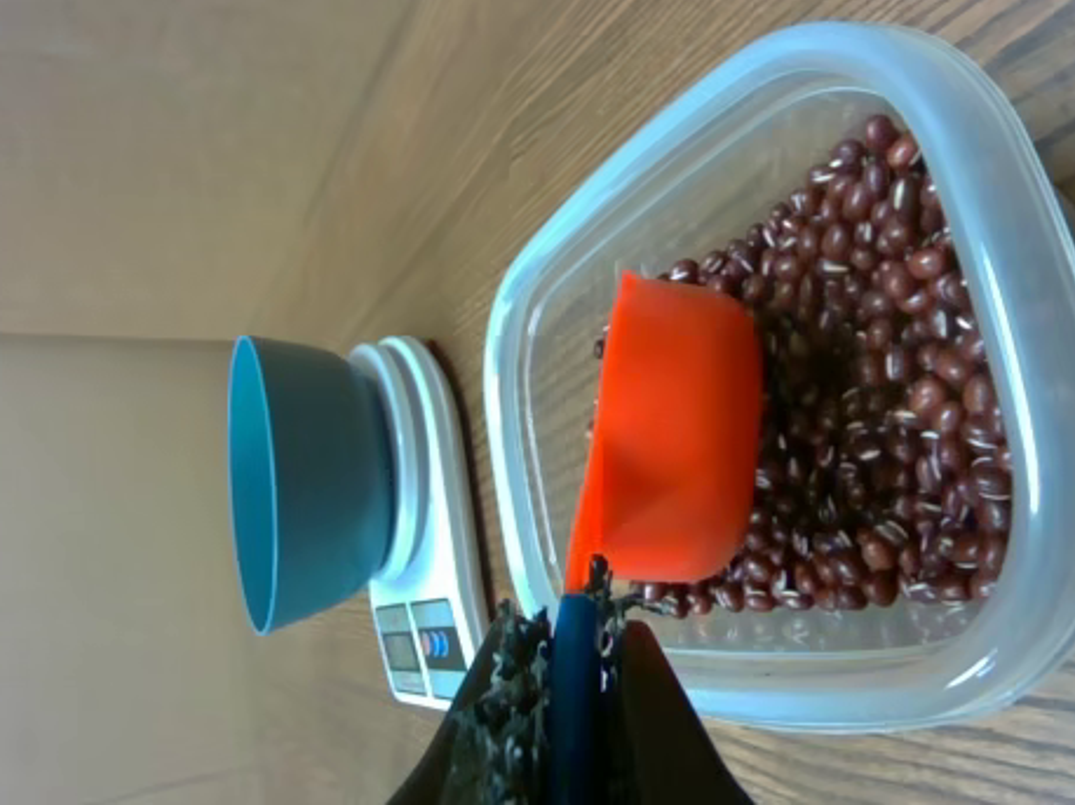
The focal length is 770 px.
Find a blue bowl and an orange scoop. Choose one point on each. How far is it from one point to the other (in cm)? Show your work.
Blue bowl: pixel (308, 433), depth: about 37.2 cm
Orange scoop: pixel (667, 479), depth: about 13.4 cm
Difference across the image: about 15.4 cm
Depth difference = 37.2 - 13.4 = 23.8 cm
Distance = sqrt(difference across the image^2 + depth difference^2) = sqrt(15.4^2 + 23.8^2) = 28.3 cm
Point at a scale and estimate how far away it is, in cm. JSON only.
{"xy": [428, 580], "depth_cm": 41.9}
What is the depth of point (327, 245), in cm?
68.7
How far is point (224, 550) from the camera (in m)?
1.109
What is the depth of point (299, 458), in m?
0.365
